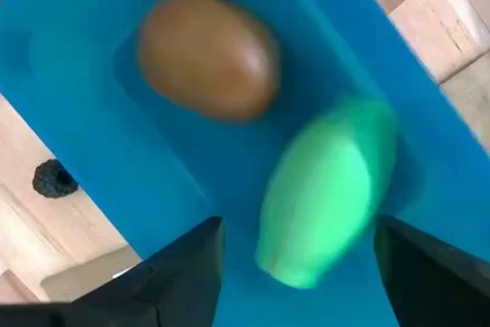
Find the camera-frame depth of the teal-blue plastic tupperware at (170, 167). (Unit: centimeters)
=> 19.5 centimeters
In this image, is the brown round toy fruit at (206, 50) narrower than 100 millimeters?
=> yes
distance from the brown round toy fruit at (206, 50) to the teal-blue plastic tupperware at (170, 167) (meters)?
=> 0.080 meters
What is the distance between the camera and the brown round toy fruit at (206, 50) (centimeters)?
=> 13.6 centimeters
